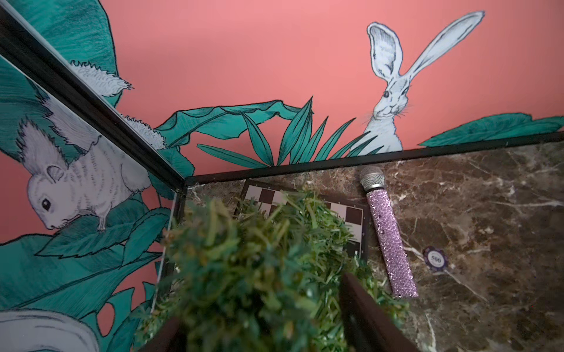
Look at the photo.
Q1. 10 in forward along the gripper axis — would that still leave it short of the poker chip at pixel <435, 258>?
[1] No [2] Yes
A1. [1] No

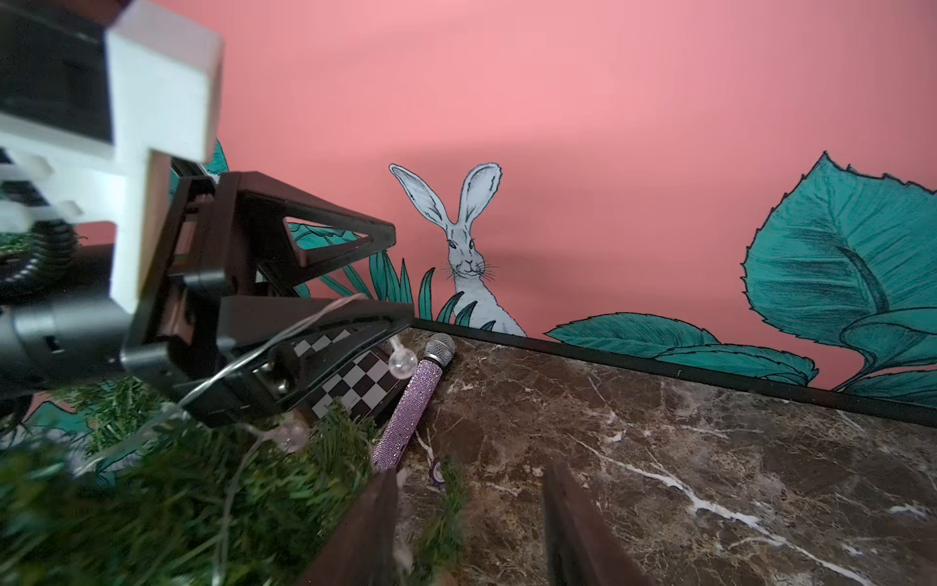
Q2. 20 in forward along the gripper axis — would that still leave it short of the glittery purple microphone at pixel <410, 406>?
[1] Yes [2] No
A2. [2] No

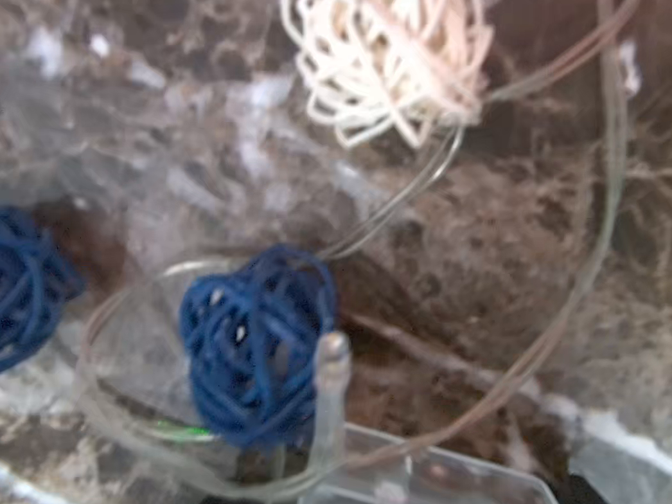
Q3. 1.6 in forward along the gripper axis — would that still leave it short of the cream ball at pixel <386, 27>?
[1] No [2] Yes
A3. [1] No

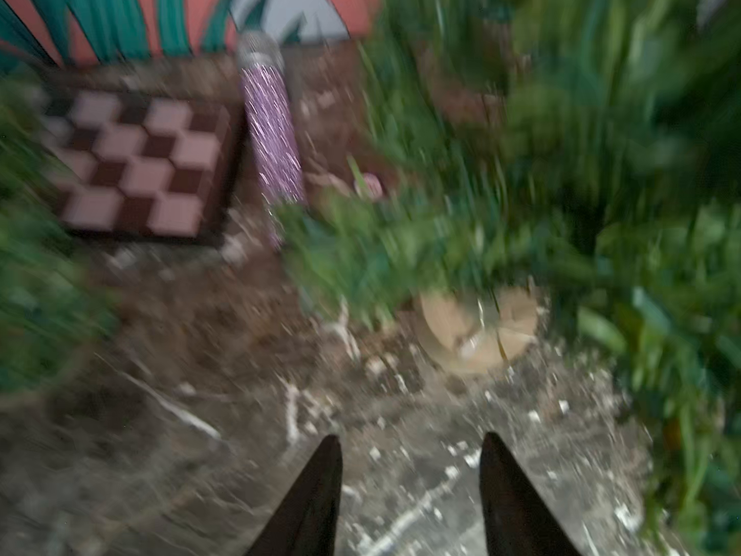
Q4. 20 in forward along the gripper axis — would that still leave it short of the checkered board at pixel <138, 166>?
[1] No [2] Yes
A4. [1] No

